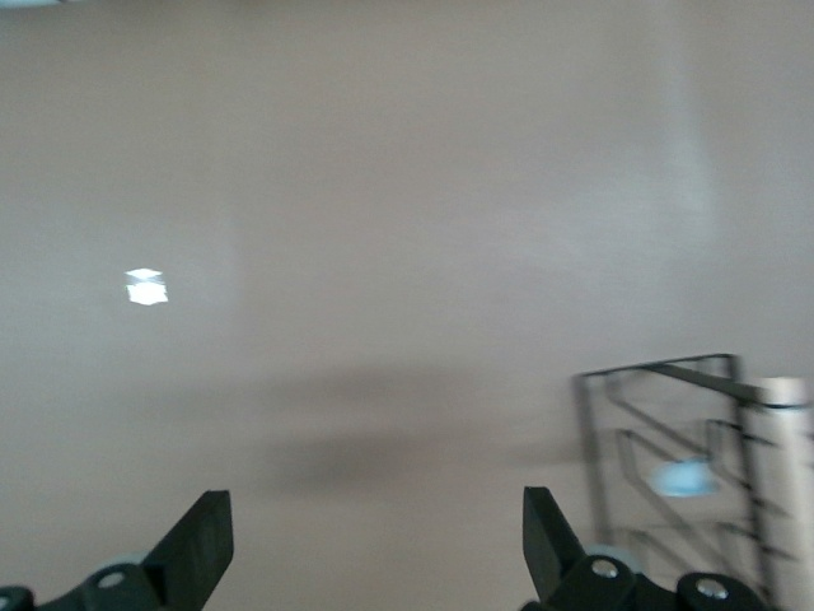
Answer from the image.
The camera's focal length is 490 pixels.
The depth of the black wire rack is 42.7 centimetres.
